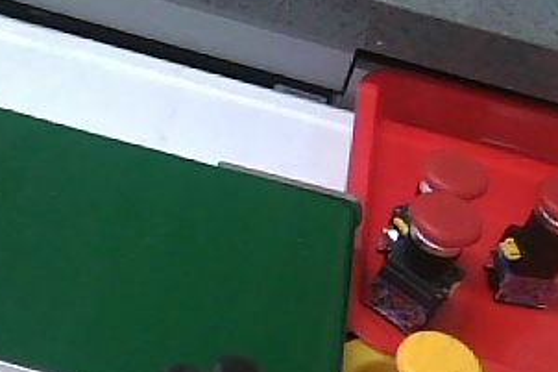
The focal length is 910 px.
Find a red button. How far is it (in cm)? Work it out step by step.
Location: (453, 171)
Edge pixels: (424, 164), (486, 182)
Size in the image = √((486 - 424)² + (182 - 164)²) = 65 px
Actual size ≈ 3.4 cm
Distance from the camera = focal length · actual size / size in the image = 910 · 3.4 / 65 = 47.6 cm
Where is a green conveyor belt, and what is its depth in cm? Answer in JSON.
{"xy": [87, 258], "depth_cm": 41.4}
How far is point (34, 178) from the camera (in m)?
0.444
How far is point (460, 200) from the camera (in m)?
0.475
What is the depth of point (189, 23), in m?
0.633
